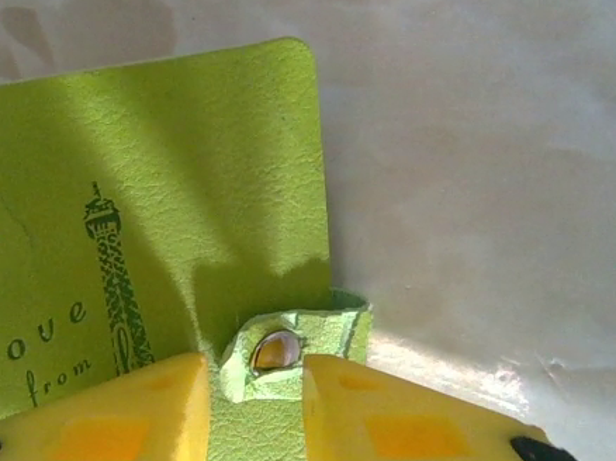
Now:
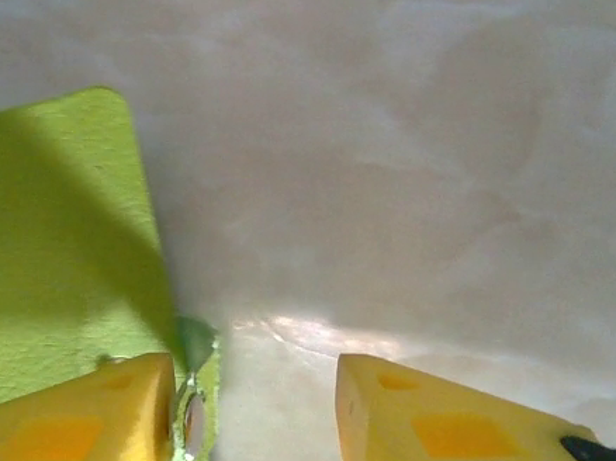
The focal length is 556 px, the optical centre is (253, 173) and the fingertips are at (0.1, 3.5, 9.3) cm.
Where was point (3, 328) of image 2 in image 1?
[178, 274]
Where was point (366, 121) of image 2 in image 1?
[567, 103]
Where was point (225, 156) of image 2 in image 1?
[404, 132]
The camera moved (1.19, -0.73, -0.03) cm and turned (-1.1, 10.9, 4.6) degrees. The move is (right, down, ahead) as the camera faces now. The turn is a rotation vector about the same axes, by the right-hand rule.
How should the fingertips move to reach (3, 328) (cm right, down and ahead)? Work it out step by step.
Same point in image 1: (178, 274)
Lens distortion: small
Without the rotation = (178, 274) rotated by (1.1, -10.9, -4.6) degrees = (75, 277)
Disparity in x = 75 - 3 = 72 px
Pixels from centre = 75 - 253 = -178 px
Depth = (focal length * move right - pixels from centre * move ahead) / disparity = (556 * 1.19 - (-178) * (-0.03)) / 72 = (661.64 - 5.34) / 72 = 656.3 / 72 = 9.1 cm
Right of the camera = (x - centre x) * depth / focal length = (3 - 253) * 9.1 / 556 = -4.1 cm
Down from the camera = (y - centre y) * depth / focal length = (328 - 173) * 9.1 / 556 = 2.5 cm
From the fingertips = (right, down, depth) - fingertips = (-4.1, 2.5, 9.1) - (0.1, 3.5, 9.3) = (-4.2, -1.0, -0.2) cm
Would the fingertips close on that exact spot? maybe
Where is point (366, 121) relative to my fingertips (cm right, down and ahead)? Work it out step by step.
Same point in image 1: (567, 103)
Lens distortion: small
Without the rotation = (567, 103) rotated by (1.1, -10.9, -4.6) degrees = (434, 79)
Disparity in x = 434 - 366 = 68 px
Pixels from centre = 434 - 253 = 181 px
Depth = (focal length * move right - pixels from centre * move ahead) / disparity = (556 * 1.19 - 181 * (-0.03)) / 68 = (661.64 - (-5.43)) / 68 = 667.07 / 68 = 9.8 cm
Right of the camera = (x - centre x) * depth / focal length = (366 - 253) * 9.8 / 556 = 2.0 cm
Down from the camera = (y - centre y) * depth / focal length = (121 - 173) * 9.8 / 556 = -0.9 cm
From the fingertips = (right, down, depth) - fingertips = (2.0, -0.9, 9.8) - (0.1, 3.5, 9.3) = (1.9, -4.4, 0.5) cm
Would the fingertips close on that exact spot? no
